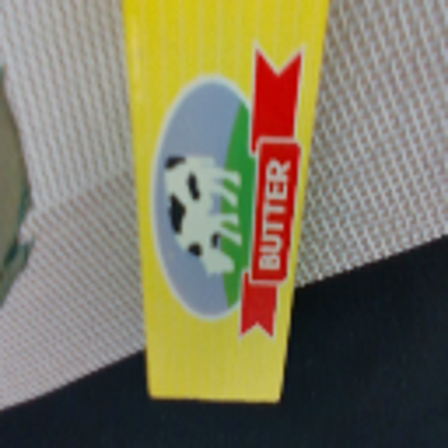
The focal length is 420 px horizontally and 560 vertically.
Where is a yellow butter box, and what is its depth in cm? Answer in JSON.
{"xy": [225, 92], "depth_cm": 8.6}
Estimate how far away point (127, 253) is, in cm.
13.3
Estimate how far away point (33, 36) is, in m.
0.105
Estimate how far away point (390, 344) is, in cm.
14.7
